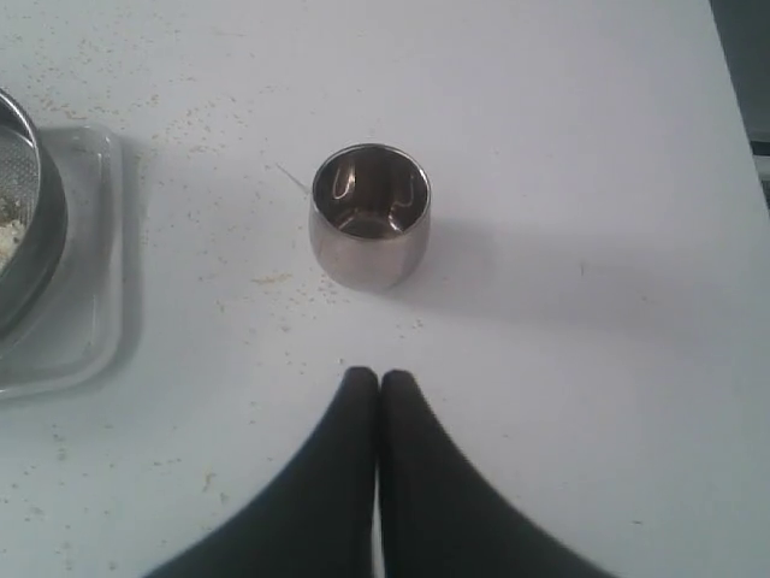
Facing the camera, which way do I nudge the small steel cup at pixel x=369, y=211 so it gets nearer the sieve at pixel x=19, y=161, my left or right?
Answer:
right
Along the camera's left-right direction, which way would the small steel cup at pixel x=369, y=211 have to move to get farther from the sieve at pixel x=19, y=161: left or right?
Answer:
right
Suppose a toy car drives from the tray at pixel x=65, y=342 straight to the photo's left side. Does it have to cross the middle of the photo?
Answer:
no
